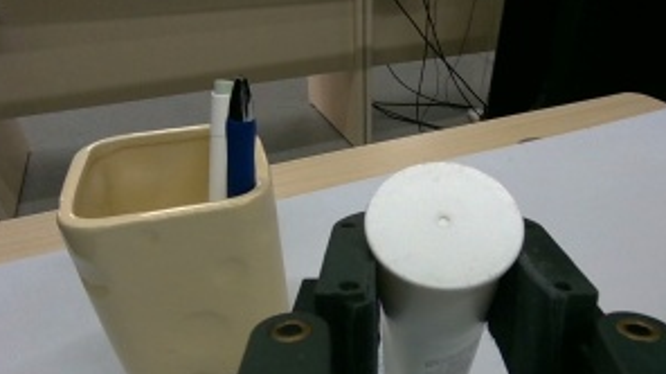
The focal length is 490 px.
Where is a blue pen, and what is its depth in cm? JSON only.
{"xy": [239, 125], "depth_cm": 19.3}
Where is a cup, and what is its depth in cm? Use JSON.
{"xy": [176, 253], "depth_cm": 19.7}
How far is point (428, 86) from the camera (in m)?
2.069
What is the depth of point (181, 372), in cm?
23.7
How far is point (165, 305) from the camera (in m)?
0.209
